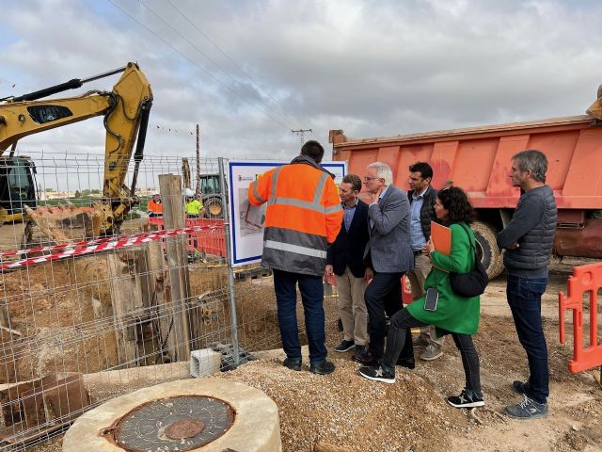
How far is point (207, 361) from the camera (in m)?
3.982
